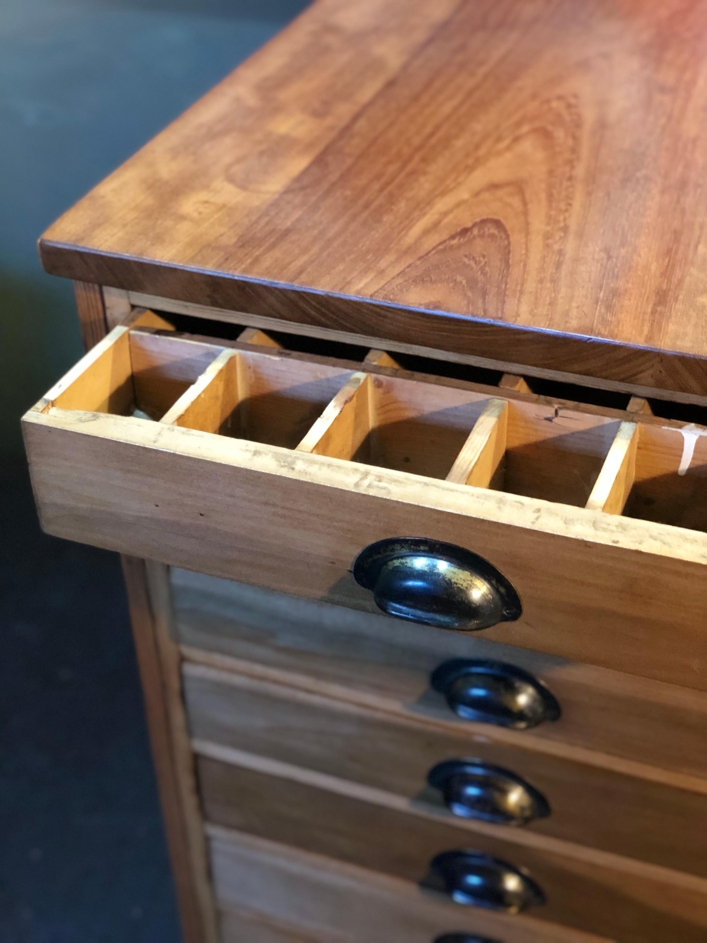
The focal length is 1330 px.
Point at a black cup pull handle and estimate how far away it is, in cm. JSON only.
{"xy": [435, 585], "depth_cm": 70.7}
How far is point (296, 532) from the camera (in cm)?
72.0
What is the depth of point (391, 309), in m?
0.77
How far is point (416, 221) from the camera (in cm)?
84.9
